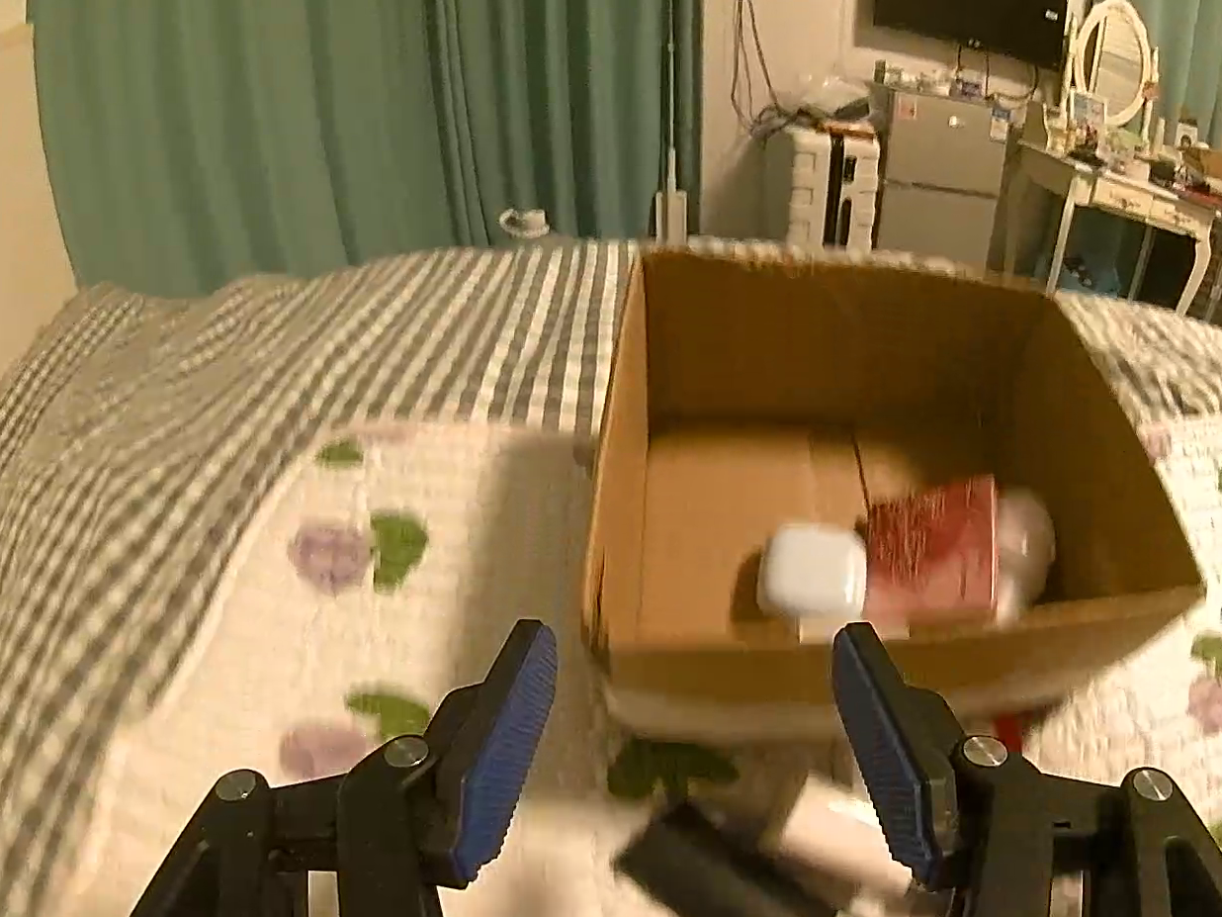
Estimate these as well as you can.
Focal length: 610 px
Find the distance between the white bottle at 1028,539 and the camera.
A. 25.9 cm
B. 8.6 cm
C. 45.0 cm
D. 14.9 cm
A.
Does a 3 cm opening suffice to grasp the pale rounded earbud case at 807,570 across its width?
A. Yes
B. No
B.
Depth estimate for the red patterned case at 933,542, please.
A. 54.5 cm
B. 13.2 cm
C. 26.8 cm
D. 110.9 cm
C.
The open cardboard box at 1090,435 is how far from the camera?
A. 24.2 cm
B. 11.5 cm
A.
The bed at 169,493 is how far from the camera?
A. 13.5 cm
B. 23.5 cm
B.
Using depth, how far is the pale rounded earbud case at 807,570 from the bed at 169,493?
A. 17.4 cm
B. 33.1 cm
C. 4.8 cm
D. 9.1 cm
B.
